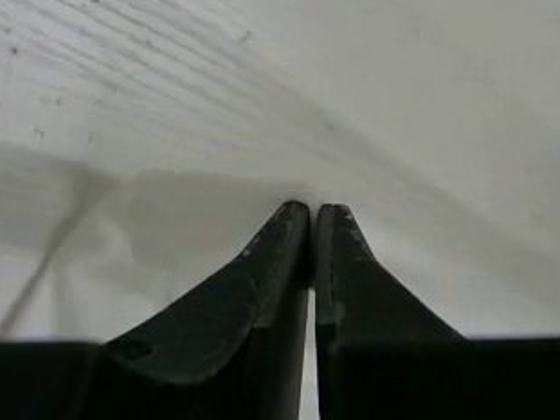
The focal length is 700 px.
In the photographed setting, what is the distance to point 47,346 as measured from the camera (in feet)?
0.117

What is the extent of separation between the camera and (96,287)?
232 mm

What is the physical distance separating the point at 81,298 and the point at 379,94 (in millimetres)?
143

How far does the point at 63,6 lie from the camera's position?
0.670ft

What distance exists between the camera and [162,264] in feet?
0.806

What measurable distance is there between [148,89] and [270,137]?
0.176 feet

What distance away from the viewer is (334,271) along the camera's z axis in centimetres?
10.3

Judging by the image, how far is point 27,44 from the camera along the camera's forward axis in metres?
0.201

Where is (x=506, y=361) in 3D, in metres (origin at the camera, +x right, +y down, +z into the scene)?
(0.011, 0.007, 0.033)

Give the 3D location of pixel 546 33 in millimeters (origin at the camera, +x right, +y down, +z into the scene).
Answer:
(144, -95, 363)

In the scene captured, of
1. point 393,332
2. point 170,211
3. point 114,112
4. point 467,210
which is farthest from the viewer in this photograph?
point 467,210

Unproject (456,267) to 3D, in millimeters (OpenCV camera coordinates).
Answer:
(90, 29, 354)

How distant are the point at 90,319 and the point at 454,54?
0.643 ft

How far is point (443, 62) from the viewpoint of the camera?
0.314m

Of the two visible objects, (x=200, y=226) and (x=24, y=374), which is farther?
(x=200, y=226)

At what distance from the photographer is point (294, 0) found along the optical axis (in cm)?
25.4

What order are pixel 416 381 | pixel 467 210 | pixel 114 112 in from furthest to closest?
pixel 467 210, pixel 114 112, pixel 416 381

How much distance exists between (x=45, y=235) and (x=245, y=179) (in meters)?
0.073

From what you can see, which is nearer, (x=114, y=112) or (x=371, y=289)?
(x=371, y=289)

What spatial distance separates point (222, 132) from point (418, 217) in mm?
119

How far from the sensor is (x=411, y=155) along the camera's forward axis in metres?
0.314

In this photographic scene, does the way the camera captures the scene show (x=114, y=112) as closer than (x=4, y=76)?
No

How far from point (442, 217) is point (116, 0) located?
0.626 ft
